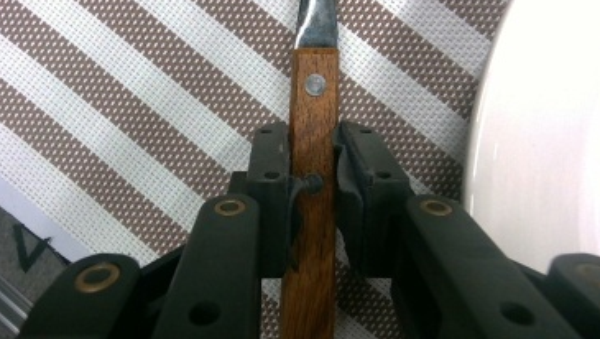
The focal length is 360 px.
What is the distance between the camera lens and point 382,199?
0.250 ft

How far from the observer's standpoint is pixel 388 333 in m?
0.108

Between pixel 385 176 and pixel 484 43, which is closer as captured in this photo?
pixel 385 176

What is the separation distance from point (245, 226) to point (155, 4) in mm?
82

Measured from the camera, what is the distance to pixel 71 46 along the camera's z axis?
0.110 meters

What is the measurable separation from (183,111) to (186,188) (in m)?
0.024

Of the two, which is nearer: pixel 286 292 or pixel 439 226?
pixel 439 226

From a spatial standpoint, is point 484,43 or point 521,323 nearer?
point 521,323

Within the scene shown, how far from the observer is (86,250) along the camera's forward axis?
4.36 inches

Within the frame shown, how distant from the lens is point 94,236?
11.0cm

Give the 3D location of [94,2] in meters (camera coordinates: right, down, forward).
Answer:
(-0.065, -0.052, 0.109)

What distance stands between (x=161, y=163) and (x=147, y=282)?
5.1cm

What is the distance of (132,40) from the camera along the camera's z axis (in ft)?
0.358

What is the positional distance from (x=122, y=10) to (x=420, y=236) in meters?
0.108

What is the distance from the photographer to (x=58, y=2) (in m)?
0.109

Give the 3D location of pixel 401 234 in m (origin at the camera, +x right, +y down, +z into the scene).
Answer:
(0.021, 0.013, 0.075)

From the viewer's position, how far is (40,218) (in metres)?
0.111

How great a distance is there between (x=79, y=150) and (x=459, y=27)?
12.3 cm

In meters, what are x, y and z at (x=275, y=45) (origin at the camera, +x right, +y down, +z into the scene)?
(-0.008, -0.038, 0.108)

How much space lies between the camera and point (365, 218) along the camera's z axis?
7.8 cm

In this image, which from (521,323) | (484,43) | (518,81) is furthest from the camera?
(484,43)

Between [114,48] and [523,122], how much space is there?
114 mm

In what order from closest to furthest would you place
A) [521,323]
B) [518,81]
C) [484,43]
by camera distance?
1. [521,323]
2. [518,81]
3. [484,43]
